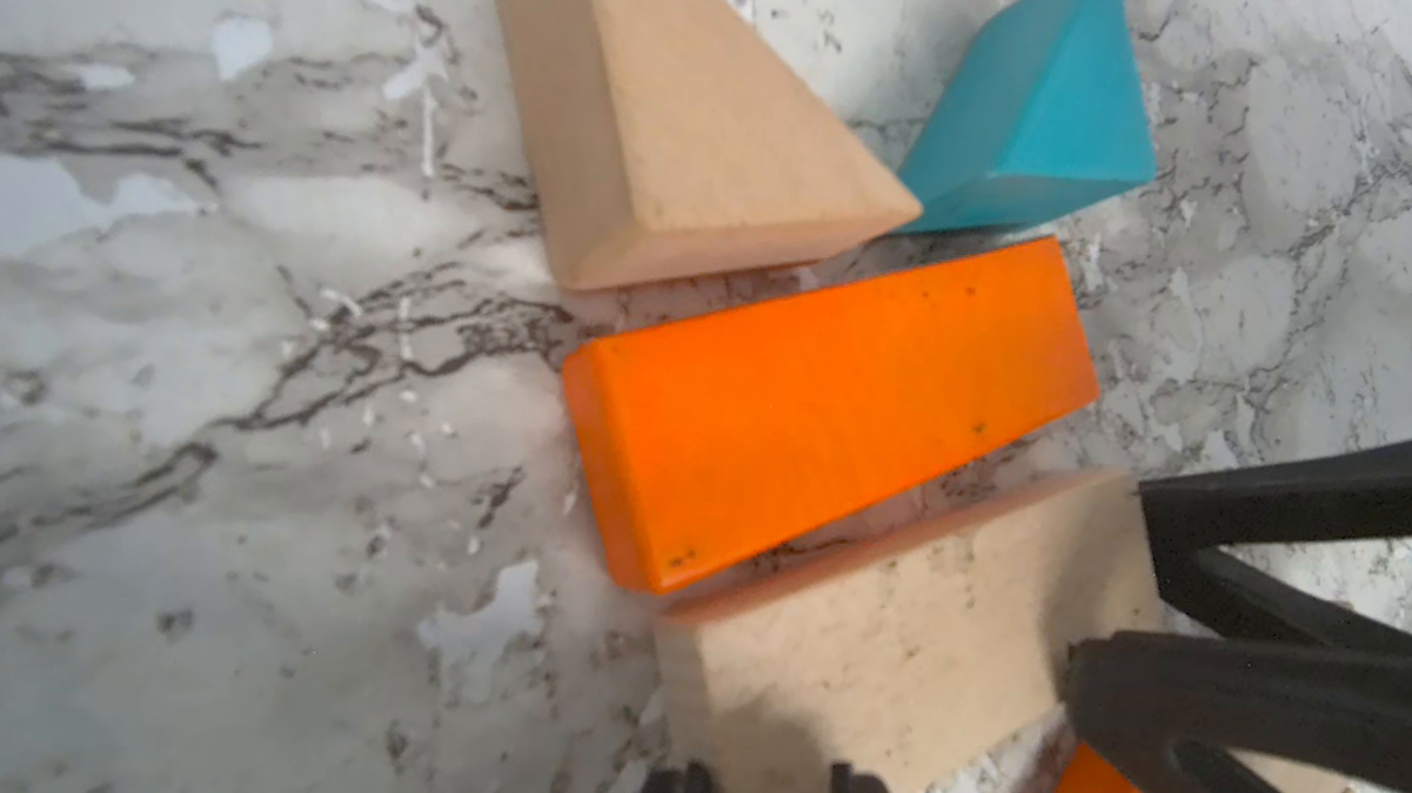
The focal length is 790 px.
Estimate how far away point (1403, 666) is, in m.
0.082
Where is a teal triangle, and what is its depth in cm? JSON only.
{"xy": [1038, 133], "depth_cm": 11.5}
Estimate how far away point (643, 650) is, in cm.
10.3
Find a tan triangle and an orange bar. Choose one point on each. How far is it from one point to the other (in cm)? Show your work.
Tan triangle: pixel (701, 168), depth ≈ 8.4 cm
Orange bar: pixel (763, 417), depth ≈ 10.1 cm
Difference in the image plane ≈ 2.7 cm
Depth difference = 10.1 − 8.4 = 1.7 cm
Straight-line distance = √(difference in the image plane² + depth difference²) = √(2.7² + 1.7²) = 3.2 cm
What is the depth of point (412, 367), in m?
0.093
